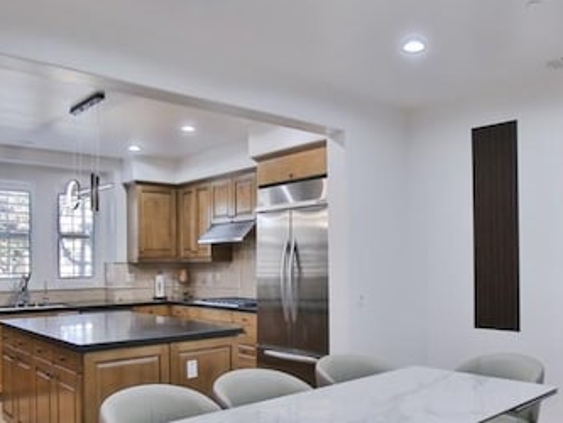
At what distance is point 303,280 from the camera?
475cm

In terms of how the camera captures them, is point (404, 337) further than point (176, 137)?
No

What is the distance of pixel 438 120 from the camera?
4.71 meters

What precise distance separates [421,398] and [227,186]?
181 inches

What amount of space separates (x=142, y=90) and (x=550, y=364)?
3293 mm

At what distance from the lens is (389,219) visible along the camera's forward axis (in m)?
4.67

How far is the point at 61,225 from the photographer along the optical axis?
7.29m

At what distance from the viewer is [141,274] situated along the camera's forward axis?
24.8 ft

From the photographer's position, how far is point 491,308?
418 centimetres

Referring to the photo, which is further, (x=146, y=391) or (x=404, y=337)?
(x=404, y=337)

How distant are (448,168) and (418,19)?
175 cm

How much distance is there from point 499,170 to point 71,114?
3680 millimetres

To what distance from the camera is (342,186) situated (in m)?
4.43

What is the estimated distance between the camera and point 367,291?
4420 mm

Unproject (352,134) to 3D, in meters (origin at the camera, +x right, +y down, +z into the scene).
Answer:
(0.58, -0.60, 4.48)

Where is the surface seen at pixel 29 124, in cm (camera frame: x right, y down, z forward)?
(-235, -80, 573)

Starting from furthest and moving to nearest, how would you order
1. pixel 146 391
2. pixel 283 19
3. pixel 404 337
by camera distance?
1. pixel 404 337
2. pixel 283 19
3. pixel 146 391

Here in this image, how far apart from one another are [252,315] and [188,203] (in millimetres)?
2338

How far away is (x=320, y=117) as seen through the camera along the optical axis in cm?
423

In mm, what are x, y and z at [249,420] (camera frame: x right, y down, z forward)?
(-125, 837, 2190)

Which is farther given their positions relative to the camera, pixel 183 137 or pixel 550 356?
pixel 183 137

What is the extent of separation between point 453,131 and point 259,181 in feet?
6.02

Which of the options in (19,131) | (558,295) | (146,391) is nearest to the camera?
(146,391)
